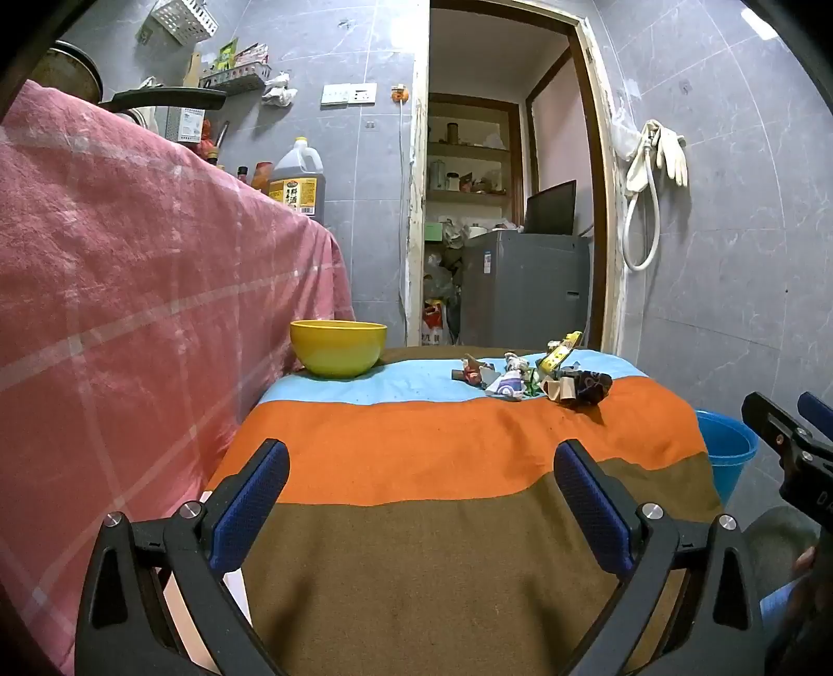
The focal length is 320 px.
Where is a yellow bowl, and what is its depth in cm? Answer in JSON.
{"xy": [333, 348], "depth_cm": 38.9}
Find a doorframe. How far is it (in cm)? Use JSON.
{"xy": [605, 170], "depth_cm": 89.7}
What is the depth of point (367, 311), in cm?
91.0
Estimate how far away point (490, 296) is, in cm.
134.6
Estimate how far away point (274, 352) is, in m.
0.417
